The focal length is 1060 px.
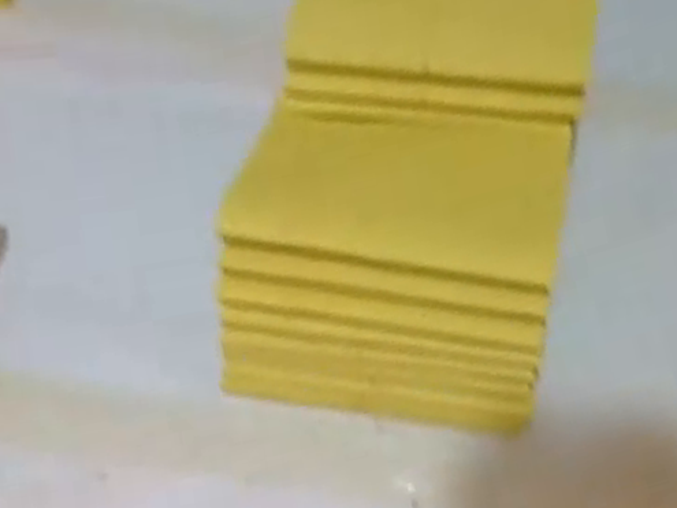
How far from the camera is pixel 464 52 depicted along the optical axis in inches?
21.22

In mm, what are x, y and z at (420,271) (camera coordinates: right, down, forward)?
(38, 8, 487)

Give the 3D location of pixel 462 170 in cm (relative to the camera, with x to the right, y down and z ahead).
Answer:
(6.1, -4.1, 51.7)

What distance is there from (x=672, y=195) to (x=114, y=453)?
344mm

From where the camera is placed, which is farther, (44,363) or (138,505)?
(44,363)

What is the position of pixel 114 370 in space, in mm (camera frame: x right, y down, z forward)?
(-139, 72, 662)

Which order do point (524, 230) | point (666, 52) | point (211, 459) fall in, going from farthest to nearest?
point (666, 52) → point (211, 459) → point (524, 230)

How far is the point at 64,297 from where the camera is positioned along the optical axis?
0.667 m

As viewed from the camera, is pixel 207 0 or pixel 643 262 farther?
pixel 207 0

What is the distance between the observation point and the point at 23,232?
26.43 inches

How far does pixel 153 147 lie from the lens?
0.681 meters

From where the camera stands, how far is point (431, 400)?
0.533 meters

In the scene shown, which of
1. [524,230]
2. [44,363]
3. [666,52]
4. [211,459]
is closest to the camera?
[524,230]

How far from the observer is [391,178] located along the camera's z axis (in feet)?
1.697

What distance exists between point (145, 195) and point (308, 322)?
0.194 meters

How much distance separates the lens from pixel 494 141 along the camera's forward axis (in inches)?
20.60

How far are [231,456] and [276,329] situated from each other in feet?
0.244

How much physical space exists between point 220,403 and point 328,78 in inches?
7.08

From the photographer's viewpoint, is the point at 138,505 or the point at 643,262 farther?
the point at 643,262

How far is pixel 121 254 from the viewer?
67.4 centimetres

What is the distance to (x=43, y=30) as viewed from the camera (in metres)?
0.705

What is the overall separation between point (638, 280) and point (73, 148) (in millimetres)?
358

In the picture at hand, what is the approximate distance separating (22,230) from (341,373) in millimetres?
250
